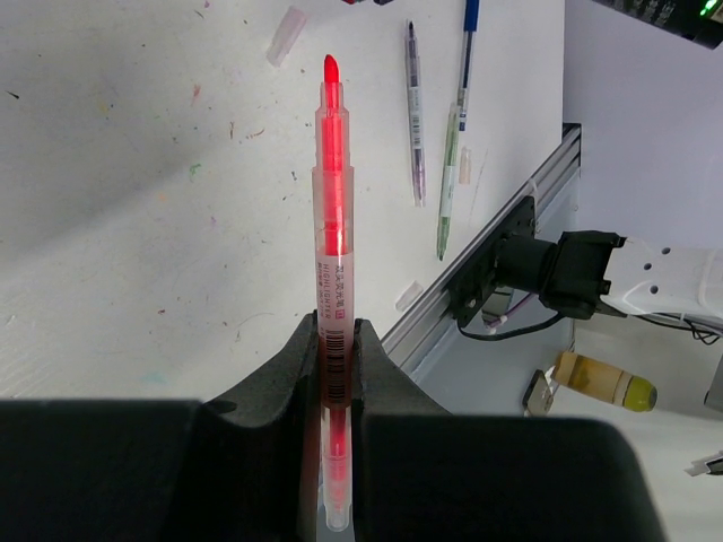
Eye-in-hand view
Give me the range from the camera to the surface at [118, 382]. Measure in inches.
9.1

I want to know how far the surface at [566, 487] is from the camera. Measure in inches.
1.2

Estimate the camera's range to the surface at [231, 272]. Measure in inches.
10.6

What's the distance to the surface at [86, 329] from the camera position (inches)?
8.4

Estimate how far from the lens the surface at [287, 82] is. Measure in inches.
10.4

